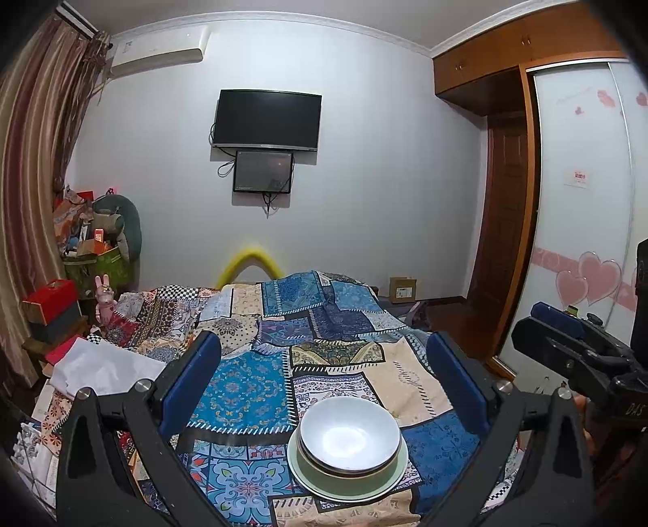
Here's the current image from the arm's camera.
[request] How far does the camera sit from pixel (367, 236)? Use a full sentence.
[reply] The scene depth at pixel (367, 236) is 1.94m.
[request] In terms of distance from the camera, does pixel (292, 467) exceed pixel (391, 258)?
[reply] No
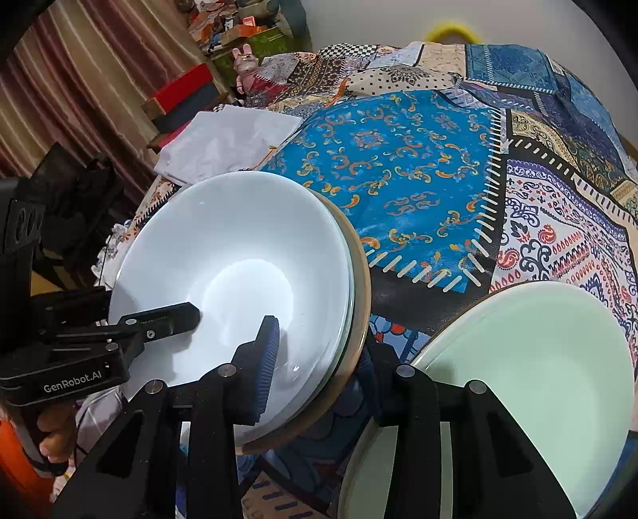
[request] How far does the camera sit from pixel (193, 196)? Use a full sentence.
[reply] The scene depth at pixel (193, 196) is 0.14m.
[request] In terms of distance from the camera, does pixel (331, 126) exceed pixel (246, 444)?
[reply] Yes
